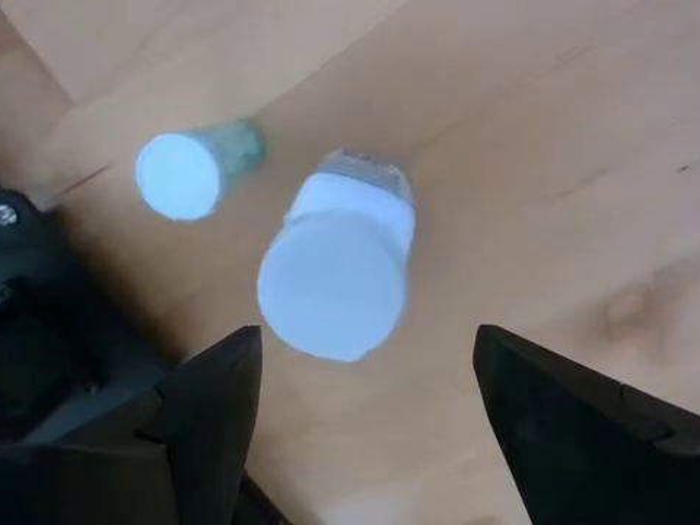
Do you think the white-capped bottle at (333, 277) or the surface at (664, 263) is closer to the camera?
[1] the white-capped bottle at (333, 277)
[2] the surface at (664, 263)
[1]

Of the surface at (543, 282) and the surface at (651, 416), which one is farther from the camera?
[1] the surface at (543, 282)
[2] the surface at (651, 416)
[1]

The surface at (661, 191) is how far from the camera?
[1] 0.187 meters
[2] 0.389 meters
[1]

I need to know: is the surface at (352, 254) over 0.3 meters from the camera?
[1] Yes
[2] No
[2]

